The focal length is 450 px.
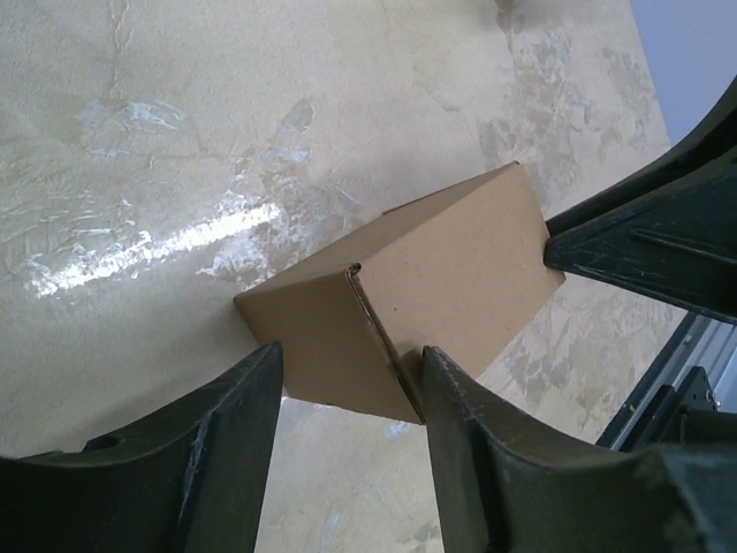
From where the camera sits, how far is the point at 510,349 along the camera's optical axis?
1.118ft

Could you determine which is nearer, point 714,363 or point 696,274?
point 696,274

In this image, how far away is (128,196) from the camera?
196 millimetres

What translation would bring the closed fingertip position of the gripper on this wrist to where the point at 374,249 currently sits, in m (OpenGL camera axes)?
(0.008, 0.035, -0.003)

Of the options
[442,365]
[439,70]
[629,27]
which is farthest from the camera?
[629,27]

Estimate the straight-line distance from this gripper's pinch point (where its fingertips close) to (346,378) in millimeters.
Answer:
27

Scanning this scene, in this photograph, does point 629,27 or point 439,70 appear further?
point 629,27

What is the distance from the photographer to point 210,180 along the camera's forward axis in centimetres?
21.8

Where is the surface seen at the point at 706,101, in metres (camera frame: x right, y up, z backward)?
(0.435, 0.234, -0.584)

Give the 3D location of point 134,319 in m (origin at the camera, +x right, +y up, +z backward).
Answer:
(-0.104, -0.017, -0.192)

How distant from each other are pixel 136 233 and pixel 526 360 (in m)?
0.285

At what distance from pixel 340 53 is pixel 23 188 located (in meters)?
0.185

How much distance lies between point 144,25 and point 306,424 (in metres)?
0.209

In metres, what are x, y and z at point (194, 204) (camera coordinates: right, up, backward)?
(-0.086, 0.036, -0.212)

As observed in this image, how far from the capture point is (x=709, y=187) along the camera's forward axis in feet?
0.573

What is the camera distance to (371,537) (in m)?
0.249

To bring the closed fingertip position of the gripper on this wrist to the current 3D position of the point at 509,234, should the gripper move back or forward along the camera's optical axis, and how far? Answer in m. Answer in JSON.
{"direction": "forward", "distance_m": 0.040}

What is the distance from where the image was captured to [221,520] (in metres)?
0.086

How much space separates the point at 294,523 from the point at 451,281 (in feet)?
0.500

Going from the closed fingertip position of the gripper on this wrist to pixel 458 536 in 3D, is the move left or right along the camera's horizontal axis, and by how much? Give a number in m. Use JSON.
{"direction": "right", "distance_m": 0.024}

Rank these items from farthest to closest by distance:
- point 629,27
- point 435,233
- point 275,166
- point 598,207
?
point 629,27 > point 275,166 > point 598,207 > point 435,233

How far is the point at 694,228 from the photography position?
18.1 centimetres

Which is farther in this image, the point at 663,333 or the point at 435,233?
the point at 663,333

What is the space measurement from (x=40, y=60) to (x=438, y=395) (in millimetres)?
206

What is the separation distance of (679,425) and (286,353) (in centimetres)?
46.4

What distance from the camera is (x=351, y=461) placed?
9.75 inches

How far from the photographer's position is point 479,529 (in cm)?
6.9
